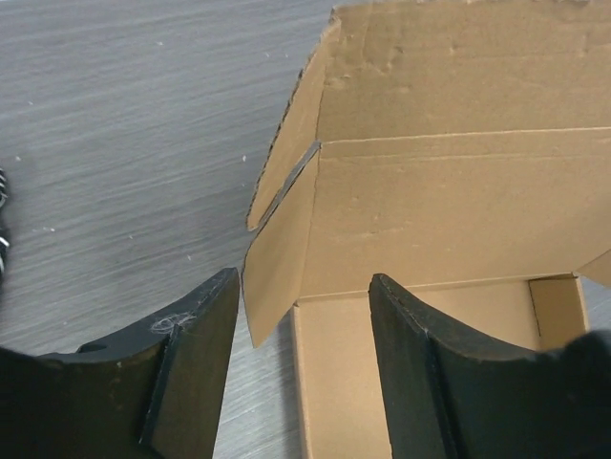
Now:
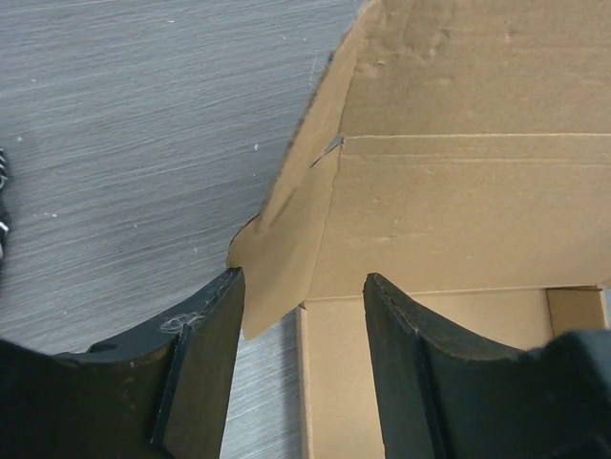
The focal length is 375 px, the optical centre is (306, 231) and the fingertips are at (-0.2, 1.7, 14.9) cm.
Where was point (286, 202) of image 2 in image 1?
[271, 202]
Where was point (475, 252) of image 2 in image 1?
[451, 246]
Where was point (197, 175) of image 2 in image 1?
[189, 187]
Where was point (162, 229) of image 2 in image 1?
[157, 239]
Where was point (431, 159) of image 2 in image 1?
[401, 158]
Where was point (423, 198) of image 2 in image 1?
[398, 195]
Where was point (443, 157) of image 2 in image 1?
[412, 156]
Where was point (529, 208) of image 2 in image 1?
[496, 200]
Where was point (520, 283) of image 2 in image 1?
[500, 274]
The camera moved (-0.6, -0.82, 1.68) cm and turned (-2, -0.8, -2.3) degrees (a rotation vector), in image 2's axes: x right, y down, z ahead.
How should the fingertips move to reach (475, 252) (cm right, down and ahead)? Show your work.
Same point in image 1: (451, 246)
Lens distortion: small
Without the rotation = (451, 246) rotated by (2, 0.8, 2.3) degrees = (456, 239)
Parallax in x = 456 - 475 = -19 px
Pixels from centre = 456 - 306 = 150 px
Depth = (focal length · move right - pixels from centre · move ahead) / parallax = (375 · (-0.6) - 150 · 1.68) / (-19) = (-225 - 252) / (-19) = -477 / (-19) = 25.1 cm
Right of the camera = (x - centre x) · depth / focal length = (475 - 306) · 25.1 / 375 = 11.3 cm
Down from the camera = (y - centre y) · depth / focal length = (252 - 231) · 25.1 / 375 = 1.4 cm
From the fingertips = (right, down, depth) - fingertips = (11.3, 1.4, 25.1) - (-0.2, 1.7, 14.9) = (11.5, -0.3, 10.2) cm
Is that point where the fingertips would close? no
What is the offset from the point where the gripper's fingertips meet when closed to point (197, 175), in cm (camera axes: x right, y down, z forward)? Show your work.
Same point in image 1: (189, 187)
Lens distortion: small
Without the rotation = (189, 187) rotated by (2, 0.8, 2.3) degrees = (196, 169)
Parallax in y = 169 - 175 = -6 px, too small to triangulate
Estimated depth ≈ 34.4 cm
Right of the camera = (x - centre x) · depth / focal length = (197 - 306) · 34.4 / 375 = -10.0 cm
Down from the camera = (y - centre y) · depth / focal length = (175 - 231) · 34.4 / 375 = -5.1 cm
From the fingertips = (right, down, depth) - fingertips = (-10.0, -5.1, 34.4) - (-0.2, 1.7, 14.9) = (-9.8, -6.8, 19.5) cm
Is that point where the fingertips would close? no
